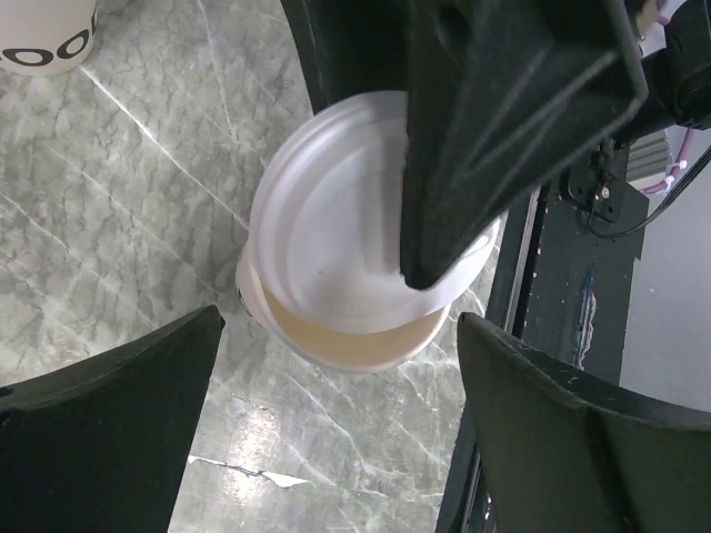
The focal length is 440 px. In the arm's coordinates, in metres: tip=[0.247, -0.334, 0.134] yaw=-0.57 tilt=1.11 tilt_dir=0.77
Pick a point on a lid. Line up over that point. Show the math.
Lid: pixel (334, 233)
Where the gripper would land: (336, 320)
Gap right in the picture ≈ -0.009 m
Gap up in the picture ≈ 0.025 m
Picture right, in the arm's axes = (cos(yaw), sin(yaw)) = (cos(-0.57), sin(-0.57)) = (0.842, -0.540)
Picture up, in the arm's axes = (-sin(yaw), cos(yaw)) = (0.540, 0.842)
Move = gap right * picture right + gap up * picture up = -0.009 * (0.842, -0.540) + 0.025 * (0.540, 0.842) = (0.006, 0.026) m
Goal = tip + move = (0.247, -0.334) + (0.006, 0.026) = (0.253, -0.308) m
Length of the move = sqrt(0.006^2 + 0.026^2) = 0.027 m
Already lined up (within 0.02 m)? 0.027 >= 0.02, so no
